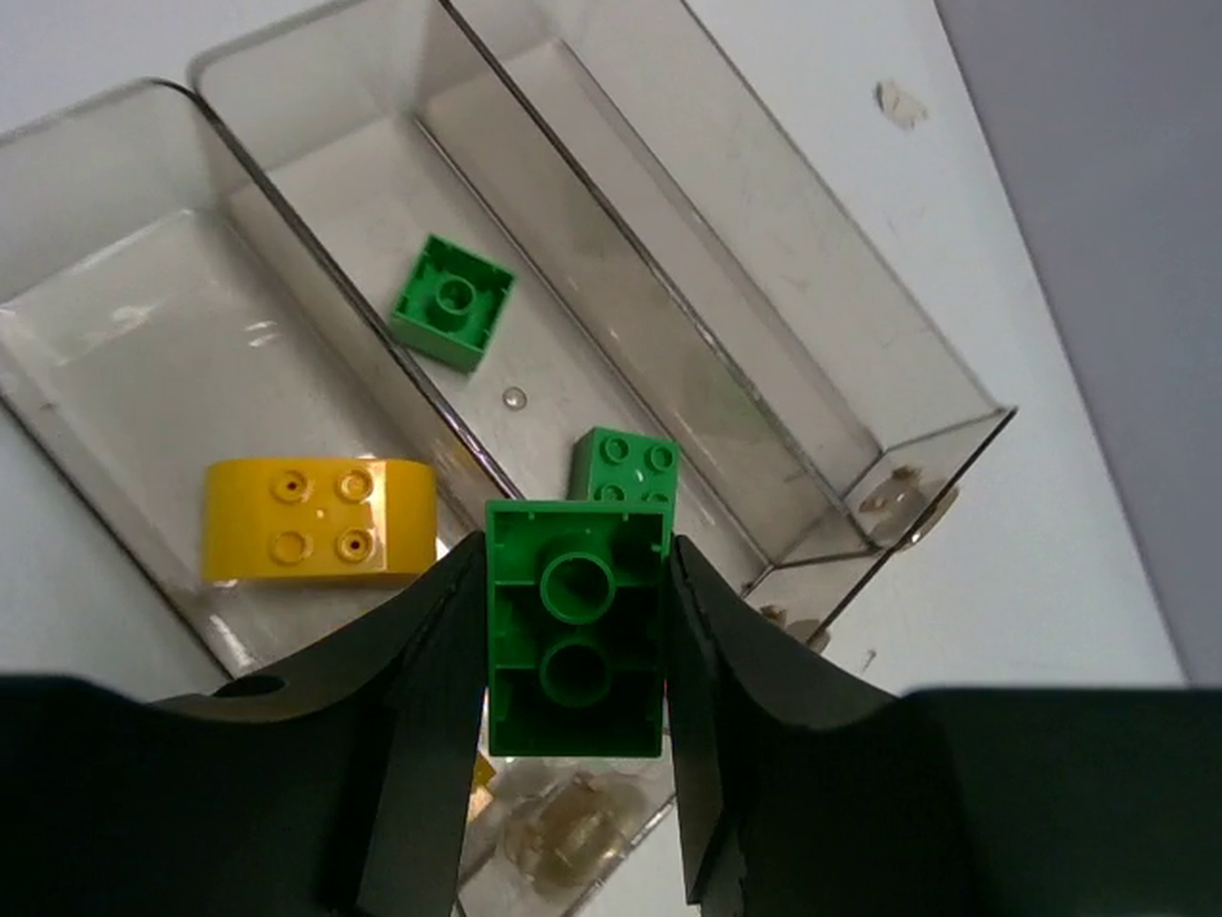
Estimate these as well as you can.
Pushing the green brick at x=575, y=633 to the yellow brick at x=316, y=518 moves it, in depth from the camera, farther
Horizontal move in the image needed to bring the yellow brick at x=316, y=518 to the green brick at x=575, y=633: right.
